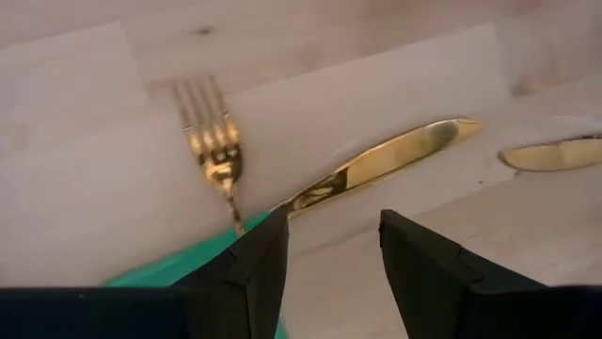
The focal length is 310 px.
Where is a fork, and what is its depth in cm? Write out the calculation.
Pixel: (210, 128)
Edge pixels: (198, 162), (239, 145)
Apparent span = √((239 - 198)² + (162 - 145)²) = 44 px
Physical span ≈ 2.2 cm
Depth = focal length · physical span / apparent span = 310 · 2.2 / 44 = 15.5 cm
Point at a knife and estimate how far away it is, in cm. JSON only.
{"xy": [574, 153], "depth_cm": 19.3}
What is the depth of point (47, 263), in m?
0.15
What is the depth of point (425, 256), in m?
0.07
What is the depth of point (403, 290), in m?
0.08
